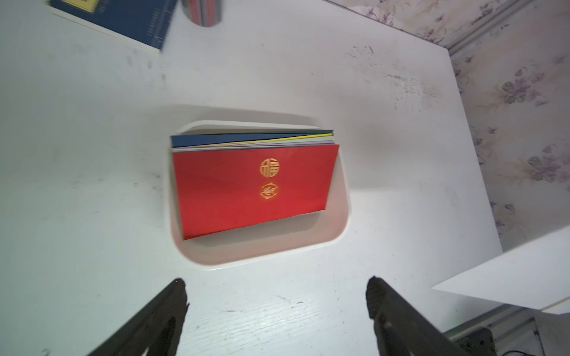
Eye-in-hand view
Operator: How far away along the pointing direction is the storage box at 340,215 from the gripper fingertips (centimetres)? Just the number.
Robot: 18.8
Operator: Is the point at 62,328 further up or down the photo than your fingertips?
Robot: down
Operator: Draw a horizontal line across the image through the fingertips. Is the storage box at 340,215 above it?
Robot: yes
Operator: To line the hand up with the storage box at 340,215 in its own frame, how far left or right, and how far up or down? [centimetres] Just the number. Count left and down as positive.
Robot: [-9.2, 10.5]
